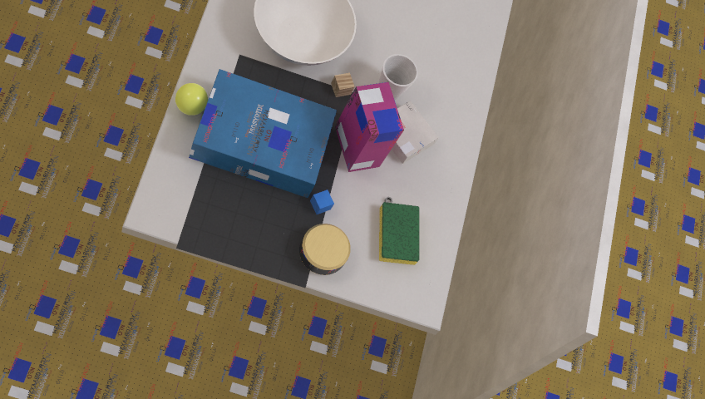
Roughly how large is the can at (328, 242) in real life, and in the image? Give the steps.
Actual span: about 8.9 cm
Endpoints: (310, 270), (338, 228)
Apparent span = sqrt((338 - 310)^2 + (270 - 228)^2) = 50 px
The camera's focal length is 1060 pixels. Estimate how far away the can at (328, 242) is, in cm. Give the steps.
Depth = focal length * actual span / apparent span = 1060 * 8.9 / 50 = 188.7 cm
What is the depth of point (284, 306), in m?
2.607
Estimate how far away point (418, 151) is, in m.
1.944
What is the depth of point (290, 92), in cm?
194.6
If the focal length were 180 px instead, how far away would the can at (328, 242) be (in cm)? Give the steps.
Depth = focal length * actual span / apparent span = 180 * 8.9 / 50 = 32.0 cm
